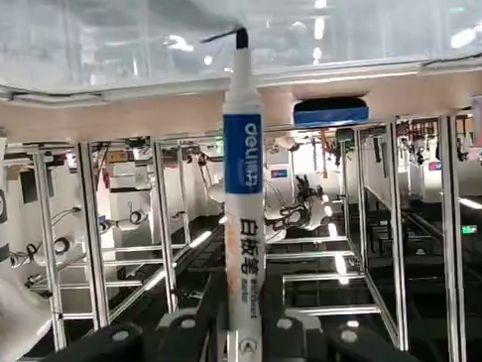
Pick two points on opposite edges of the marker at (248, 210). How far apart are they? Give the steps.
Physical size ≈ 1.3 cm
Opposite edges: (225, 211), (263, 210)
Apparent size = √((263 − 225)² + (211 − 210)²) = 38 px
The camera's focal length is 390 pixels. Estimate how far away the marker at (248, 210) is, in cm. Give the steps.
Distance from the camera = focal length × physical size ÷ apparent size = 390 × 1.3 ÷ 38 = 13.3 cm
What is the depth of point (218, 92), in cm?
38.6
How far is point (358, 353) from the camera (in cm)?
9.5
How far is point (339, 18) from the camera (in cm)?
14.8
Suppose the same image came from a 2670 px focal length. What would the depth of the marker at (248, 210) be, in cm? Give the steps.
Distance from the camera = focal length × physical size ÷ apparent size = 2670 × 1.3 ÷ 38 = 91.3 cm
